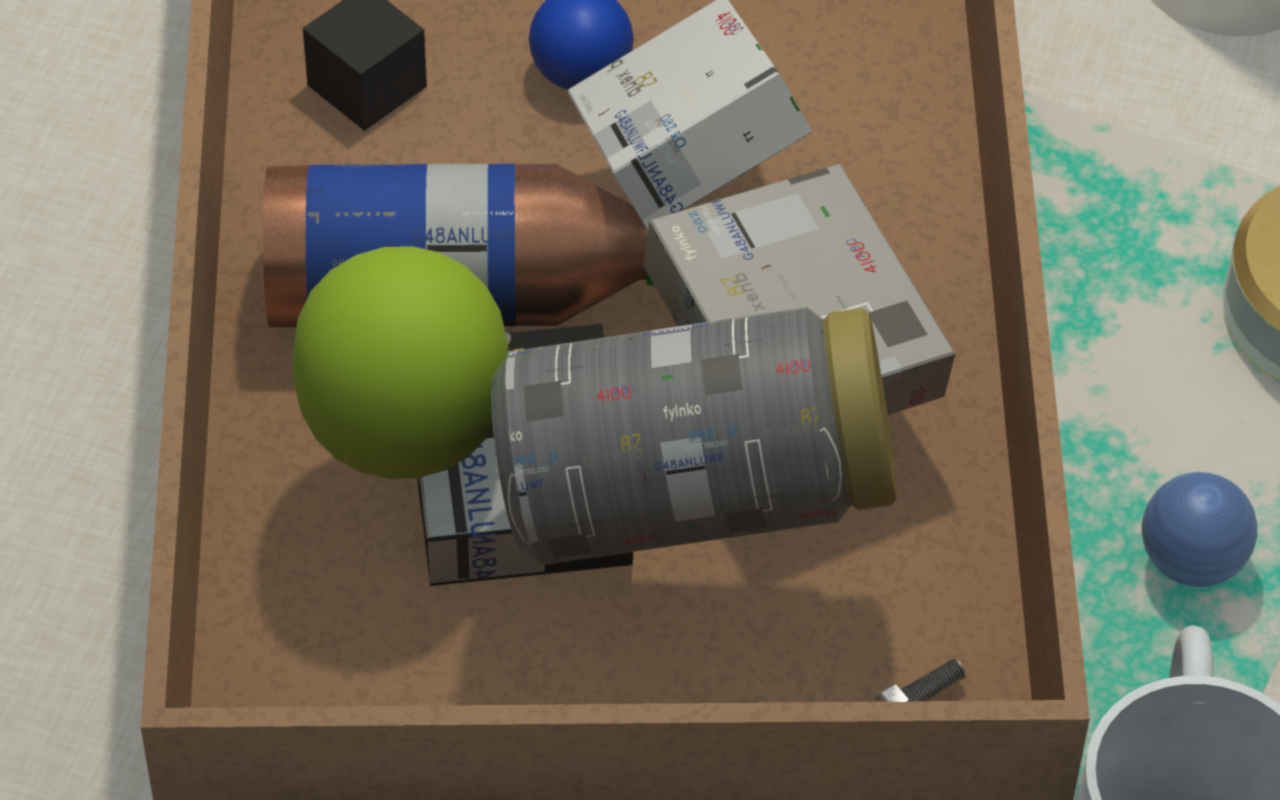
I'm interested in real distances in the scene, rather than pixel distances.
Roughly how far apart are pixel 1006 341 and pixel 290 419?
25.8cm

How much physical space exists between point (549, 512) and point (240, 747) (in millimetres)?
124

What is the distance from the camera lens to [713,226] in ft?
4.362

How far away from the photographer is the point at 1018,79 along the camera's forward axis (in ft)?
4.468

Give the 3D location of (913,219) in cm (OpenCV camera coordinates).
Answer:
(10.2, -6.7, 141.6)

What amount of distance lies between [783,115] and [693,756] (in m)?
0.250

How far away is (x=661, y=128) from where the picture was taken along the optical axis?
1.340 meters

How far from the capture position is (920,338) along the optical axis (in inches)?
51.51

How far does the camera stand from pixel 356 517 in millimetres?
1331

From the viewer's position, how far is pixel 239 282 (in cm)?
139.3

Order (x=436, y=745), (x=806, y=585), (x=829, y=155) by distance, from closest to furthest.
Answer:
(x=436, y=745) < (x=806, y=585) < (x=829, y=155)

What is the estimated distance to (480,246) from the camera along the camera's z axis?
133.8 centimetres

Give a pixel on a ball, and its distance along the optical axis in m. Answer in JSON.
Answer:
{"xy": [578, 38], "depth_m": 1.421}

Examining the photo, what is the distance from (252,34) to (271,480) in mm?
213

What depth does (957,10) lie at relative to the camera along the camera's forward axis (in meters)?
1.479

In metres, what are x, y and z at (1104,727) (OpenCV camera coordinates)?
(0.146, 0.103, 1.193)

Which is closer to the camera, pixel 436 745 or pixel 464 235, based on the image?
pixel 436 745

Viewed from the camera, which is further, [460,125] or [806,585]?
[460,125]
